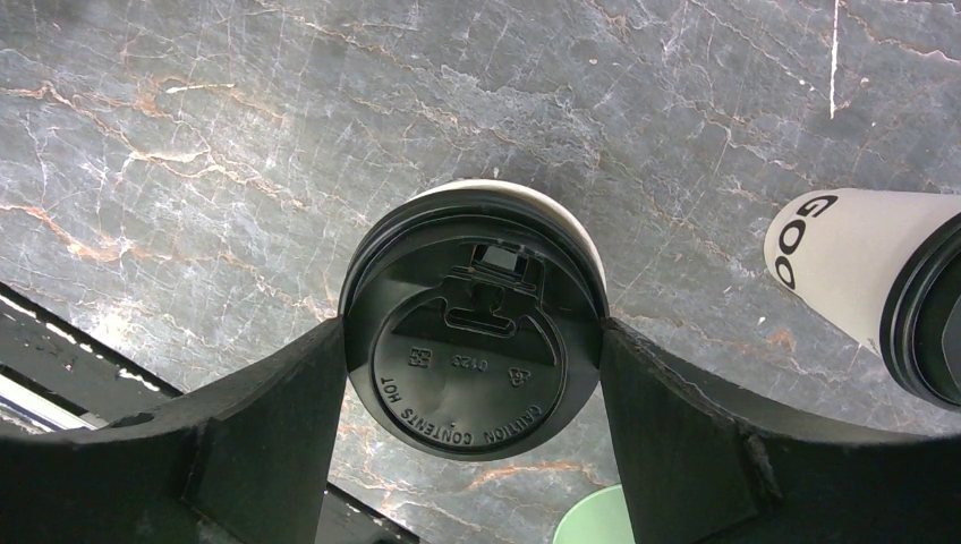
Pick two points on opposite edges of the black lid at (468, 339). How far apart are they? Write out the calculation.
Real size ≈ 8.6 cm
Edge pixels: (452, 457), (490, 192)
Size in pixels = √((490 − 452)² + (457 − 192)²) = 268 px
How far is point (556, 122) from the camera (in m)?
0.260
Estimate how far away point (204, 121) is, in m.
0.250
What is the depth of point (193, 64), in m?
0.241
